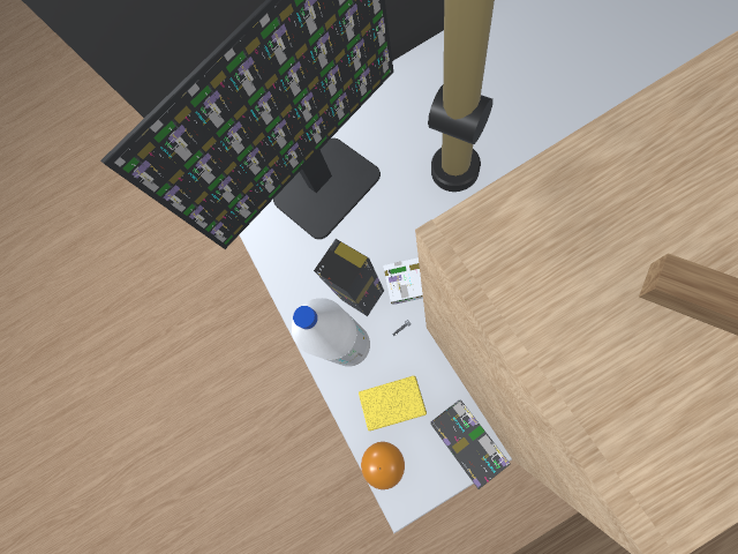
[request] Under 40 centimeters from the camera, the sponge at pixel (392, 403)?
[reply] nope
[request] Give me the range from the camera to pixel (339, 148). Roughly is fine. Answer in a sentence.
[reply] It's roughly 97 centimeters from the lens.
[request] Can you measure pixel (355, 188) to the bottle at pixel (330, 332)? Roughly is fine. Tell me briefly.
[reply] Roughly 44 centimeters in a straight line.
